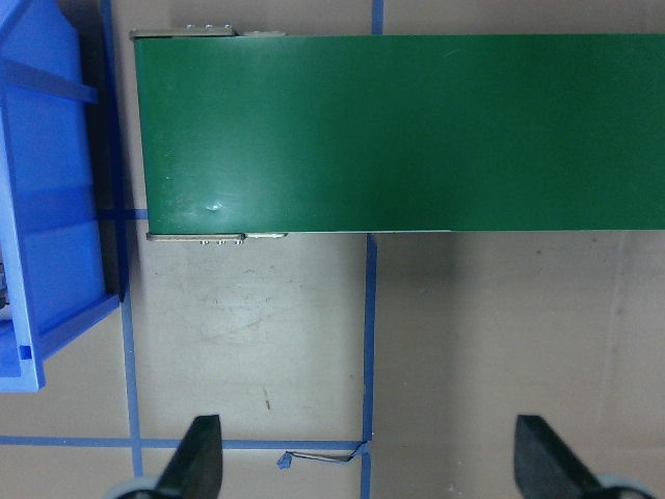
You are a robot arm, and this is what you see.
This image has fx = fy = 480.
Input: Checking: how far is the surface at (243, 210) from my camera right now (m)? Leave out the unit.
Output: 0.386
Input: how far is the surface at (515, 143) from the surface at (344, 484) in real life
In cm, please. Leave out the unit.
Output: 37.9
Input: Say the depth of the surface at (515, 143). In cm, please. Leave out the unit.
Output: 37.8
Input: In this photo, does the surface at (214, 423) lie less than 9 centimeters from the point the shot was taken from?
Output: No
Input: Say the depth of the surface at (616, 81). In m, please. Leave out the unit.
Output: 0.371
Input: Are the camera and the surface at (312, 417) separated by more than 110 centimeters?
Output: No
